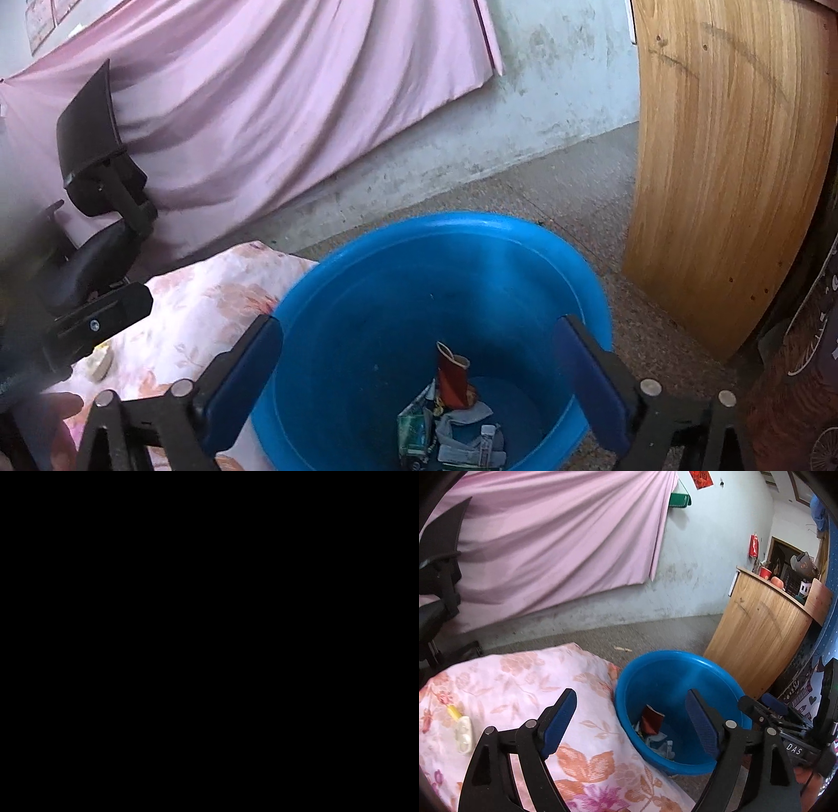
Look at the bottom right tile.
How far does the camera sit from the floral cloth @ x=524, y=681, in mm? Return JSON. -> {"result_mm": 188}
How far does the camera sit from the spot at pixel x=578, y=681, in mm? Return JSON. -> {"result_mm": 207}
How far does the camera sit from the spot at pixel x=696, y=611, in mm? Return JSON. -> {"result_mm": 1808}
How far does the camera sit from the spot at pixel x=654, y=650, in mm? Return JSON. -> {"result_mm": 1154}
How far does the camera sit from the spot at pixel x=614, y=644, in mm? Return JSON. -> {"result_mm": 1124}
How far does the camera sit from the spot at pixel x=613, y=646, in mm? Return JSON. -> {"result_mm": 1100}
